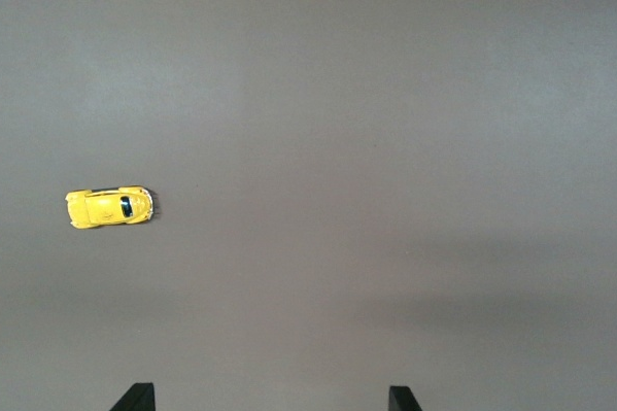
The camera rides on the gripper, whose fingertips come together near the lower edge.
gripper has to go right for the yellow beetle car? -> no
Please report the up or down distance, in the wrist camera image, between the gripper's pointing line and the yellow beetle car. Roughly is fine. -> 0.07 metres up
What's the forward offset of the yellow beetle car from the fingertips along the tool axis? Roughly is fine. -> 0.33 metres
